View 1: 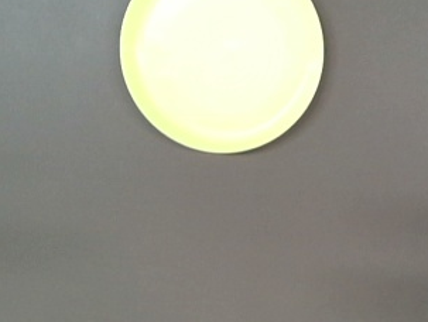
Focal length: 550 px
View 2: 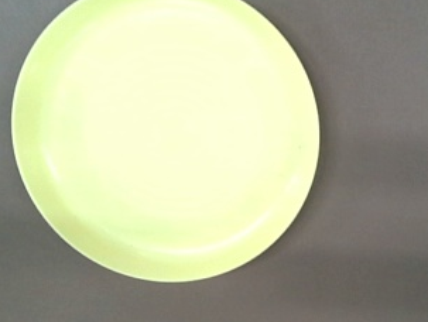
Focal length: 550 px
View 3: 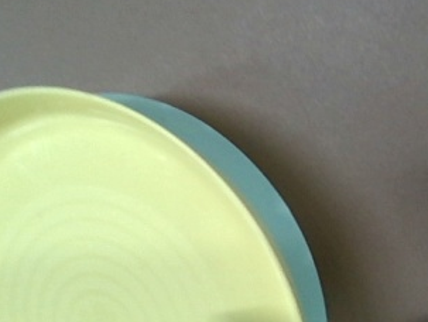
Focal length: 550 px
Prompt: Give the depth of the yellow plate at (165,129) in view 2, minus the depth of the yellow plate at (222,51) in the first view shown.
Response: -165 mm.

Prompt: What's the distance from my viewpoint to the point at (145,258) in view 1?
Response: 558 mm.

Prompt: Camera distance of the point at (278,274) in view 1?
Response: 539 mm.

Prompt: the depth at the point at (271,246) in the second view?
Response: 359 mm.

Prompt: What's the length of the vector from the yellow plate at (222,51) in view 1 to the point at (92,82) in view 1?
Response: 128 mm.

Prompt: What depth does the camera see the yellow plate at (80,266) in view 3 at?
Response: 229 mm.

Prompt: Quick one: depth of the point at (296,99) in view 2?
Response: 334 mm.

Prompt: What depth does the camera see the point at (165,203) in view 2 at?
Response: 360 mm.

